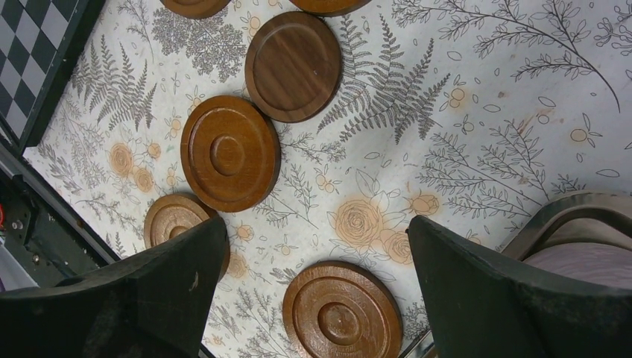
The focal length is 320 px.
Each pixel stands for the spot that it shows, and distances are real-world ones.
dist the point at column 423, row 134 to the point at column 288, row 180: 12 cm
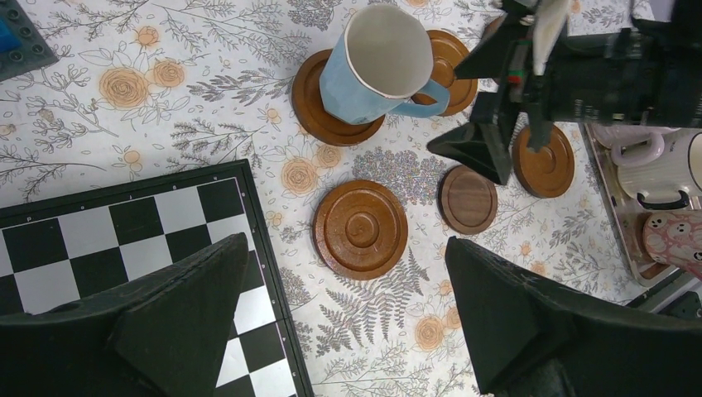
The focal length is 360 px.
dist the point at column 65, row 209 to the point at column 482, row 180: 44 cm
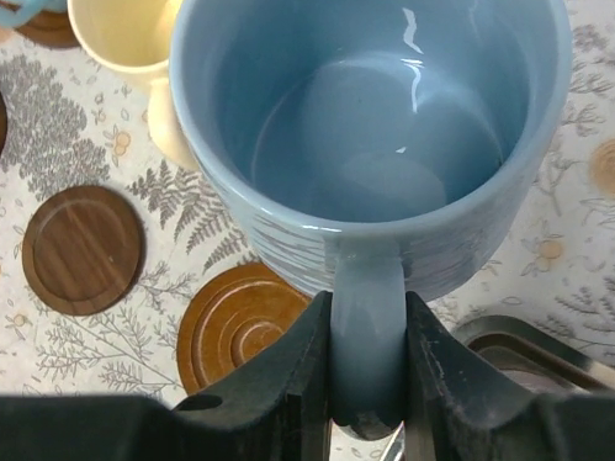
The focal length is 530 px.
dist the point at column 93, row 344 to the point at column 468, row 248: 32 cm
